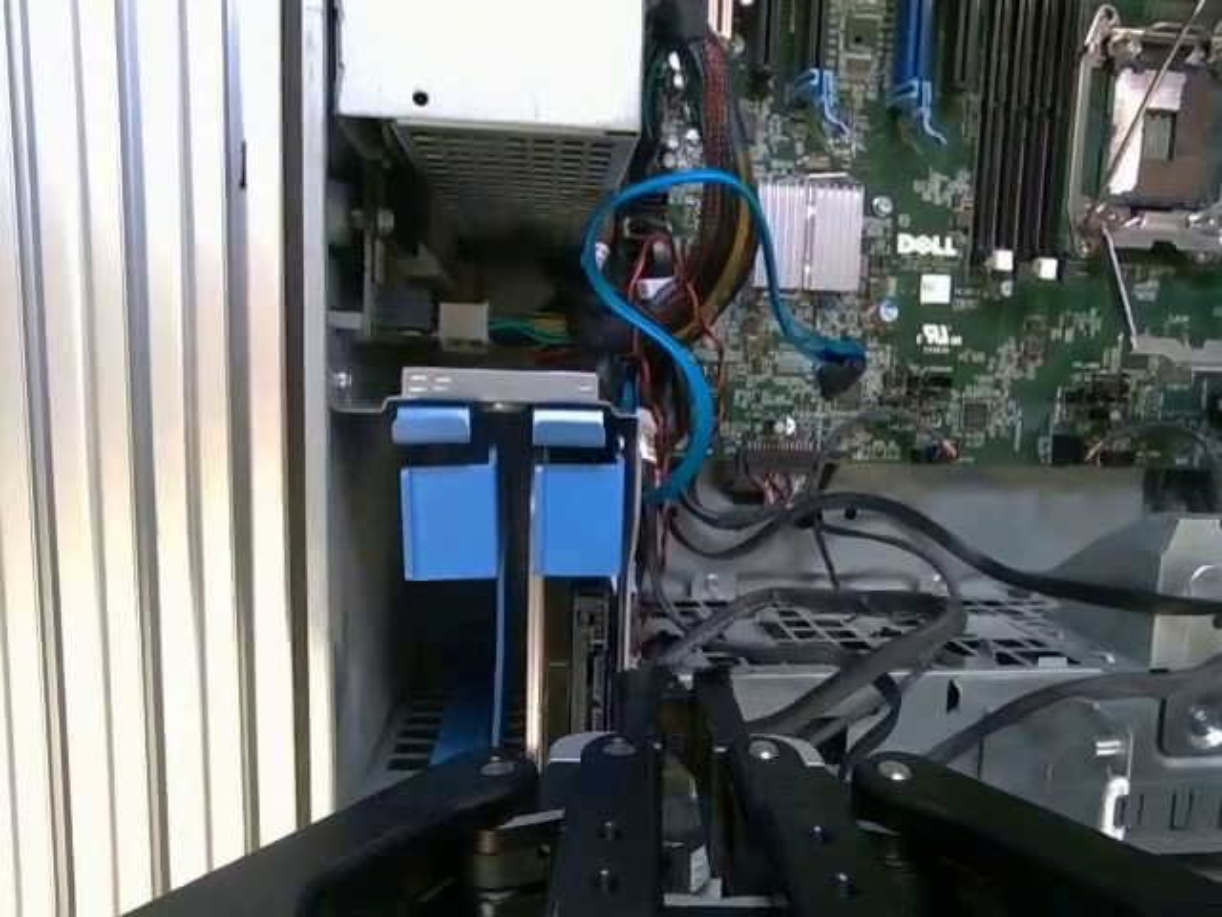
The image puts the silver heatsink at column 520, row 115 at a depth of 15.5 cm.
